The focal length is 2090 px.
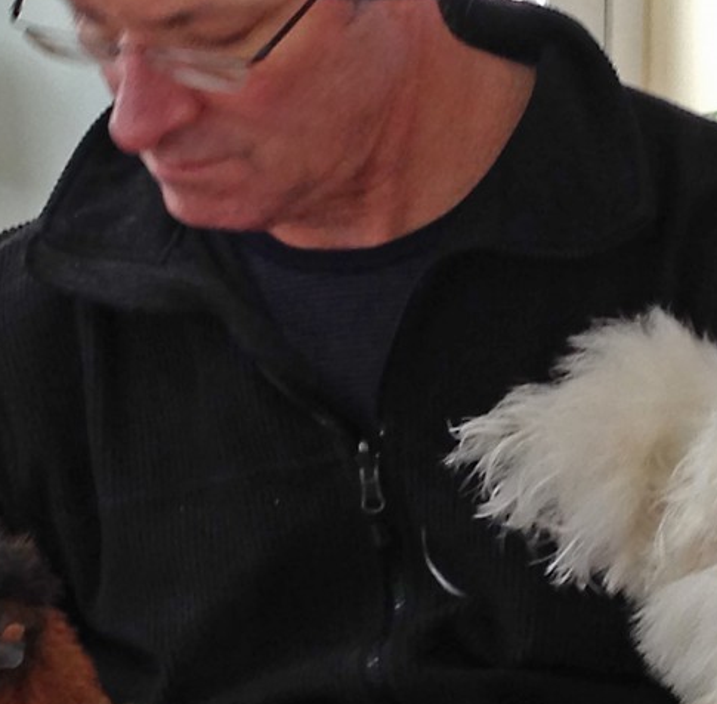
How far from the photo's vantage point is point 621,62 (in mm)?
4039

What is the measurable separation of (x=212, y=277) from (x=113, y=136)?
99 millimetres

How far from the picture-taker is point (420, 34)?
1086 millimetres

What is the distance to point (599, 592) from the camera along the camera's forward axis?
3.39ft

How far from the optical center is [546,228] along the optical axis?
1076mm

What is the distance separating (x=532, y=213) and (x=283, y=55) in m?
0.18

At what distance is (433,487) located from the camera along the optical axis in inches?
41.9

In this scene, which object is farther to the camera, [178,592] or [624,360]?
[178,592]

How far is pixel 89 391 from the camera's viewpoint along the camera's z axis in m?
1.13

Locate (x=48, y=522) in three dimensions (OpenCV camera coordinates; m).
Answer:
(-0.17, 0.09, 1.16)

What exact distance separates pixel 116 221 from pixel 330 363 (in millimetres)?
145

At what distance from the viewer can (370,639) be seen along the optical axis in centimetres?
108

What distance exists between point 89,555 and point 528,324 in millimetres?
279

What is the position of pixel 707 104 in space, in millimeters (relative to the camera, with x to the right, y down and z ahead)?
(649, -460, 3869)

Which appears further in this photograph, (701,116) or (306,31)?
(701,116)

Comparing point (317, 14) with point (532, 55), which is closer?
point (317, 14)

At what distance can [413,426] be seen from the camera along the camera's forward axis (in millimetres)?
1070

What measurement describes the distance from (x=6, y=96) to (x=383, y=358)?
1706 mm

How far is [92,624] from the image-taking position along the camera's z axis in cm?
116

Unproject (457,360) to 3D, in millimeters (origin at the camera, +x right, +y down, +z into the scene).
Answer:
(51, 4, 1074)

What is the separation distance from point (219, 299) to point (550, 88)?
22 cm
